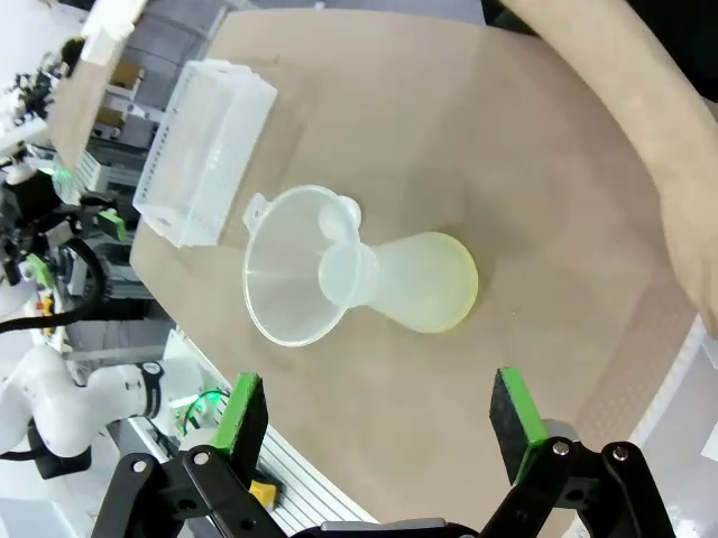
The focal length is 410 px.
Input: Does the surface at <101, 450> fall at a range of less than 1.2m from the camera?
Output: No.
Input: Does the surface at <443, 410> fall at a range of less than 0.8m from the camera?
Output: Yes.
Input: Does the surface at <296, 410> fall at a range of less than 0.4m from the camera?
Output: No.
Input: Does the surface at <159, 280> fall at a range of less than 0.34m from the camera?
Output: No.
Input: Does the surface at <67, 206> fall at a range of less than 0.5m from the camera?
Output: Yes.
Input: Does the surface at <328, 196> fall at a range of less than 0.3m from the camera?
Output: Yes.
